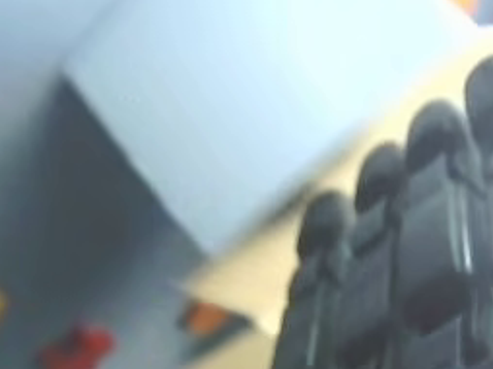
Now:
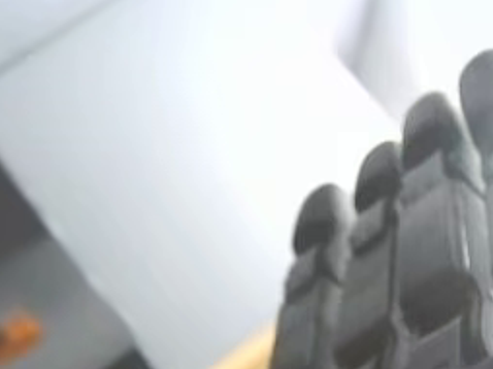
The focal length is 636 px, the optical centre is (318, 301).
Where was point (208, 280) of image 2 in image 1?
[266, 188]
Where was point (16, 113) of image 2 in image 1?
[106, 68]
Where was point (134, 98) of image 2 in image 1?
[197, 29]
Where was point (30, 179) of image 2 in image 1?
[118, 123]
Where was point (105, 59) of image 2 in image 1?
[172, 1]
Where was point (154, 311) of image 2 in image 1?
[220, 225]
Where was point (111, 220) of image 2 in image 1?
[181, 146]
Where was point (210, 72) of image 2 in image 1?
out of view
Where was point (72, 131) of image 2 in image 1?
[148, 72]
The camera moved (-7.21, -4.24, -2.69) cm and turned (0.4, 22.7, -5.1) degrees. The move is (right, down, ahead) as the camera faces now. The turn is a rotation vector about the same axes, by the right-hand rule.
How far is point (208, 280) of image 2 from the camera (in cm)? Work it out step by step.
In image 1: (266, 188)
Lens distortion: small
Without the rotation = (266, 188) rotated by (-0.4, -22.7, 5.1) degrees = (1, 163)
Shift in x = 1 − 208 = -207 px
Pixels from centre = 1 − 318 = -317 px
Depth = (focal length × move right − pixels from centre × move ahead) ÷ shift = (636 × (-7.21) − (-317) × (-2.69)) ÷ (-207) = (-4585.56 − 852.73) ÷ (-207) = -5438.29 ÷ (-207) = 26.3 cm
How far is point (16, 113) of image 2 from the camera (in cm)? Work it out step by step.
In image 1: (106, 68)
Lens distortion: small
Without the rotation = (106, 68) rotated by (-0.4, -22.7, 5.1) degrees = (-205, -20)
Shift in x = -205 − 16 = -221 px
Pixels from centre = -205 − 318 = -523 px
Depth = (focal length × move right − pixels from centre × move ahead) ÷ shift = (636 × (-7.21) − (-523) × (-2.69)) ÷ (-221) = (-4585.56 − 1406.87) ÷ (-221) = -5992.43 ÷ (-221) = 27.1 cm
